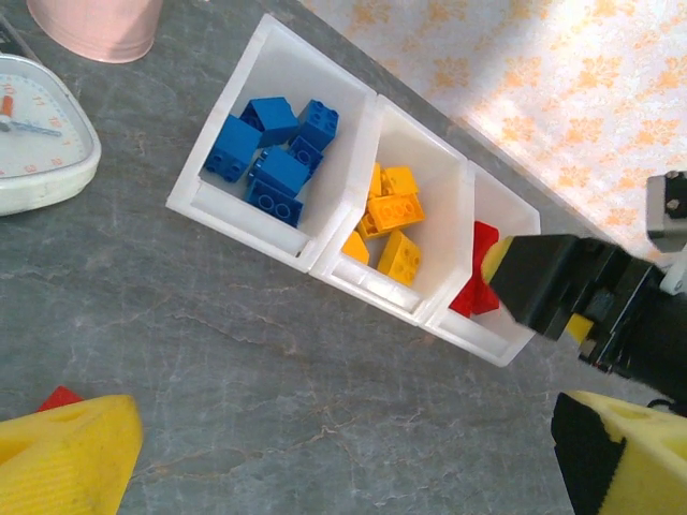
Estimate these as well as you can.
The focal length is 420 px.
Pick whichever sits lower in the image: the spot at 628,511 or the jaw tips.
The spot at 628,511 is lower in the image.
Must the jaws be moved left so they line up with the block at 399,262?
no
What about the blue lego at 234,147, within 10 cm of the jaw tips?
no
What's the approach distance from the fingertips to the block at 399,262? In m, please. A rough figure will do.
The forward offset of the block at 399,262 from the gripper's fingertips along the tool axis is 0.29 m.
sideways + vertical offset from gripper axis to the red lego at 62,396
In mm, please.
To center the red lego at 62,396 on the tool axis, the gripper moves 151 mm left and 93 mm down.
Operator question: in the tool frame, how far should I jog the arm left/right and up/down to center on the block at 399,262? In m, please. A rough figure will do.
To line the gripper up with the block at 399,262 in its own frame, it should move 0.05 m right and 0.10 m down.
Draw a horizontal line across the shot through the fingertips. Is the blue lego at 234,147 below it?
No.
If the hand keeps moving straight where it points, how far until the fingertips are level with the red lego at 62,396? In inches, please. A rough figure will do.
Along where the gripper points, the separation between its tips and the red lego at 62,396 is 4 in.
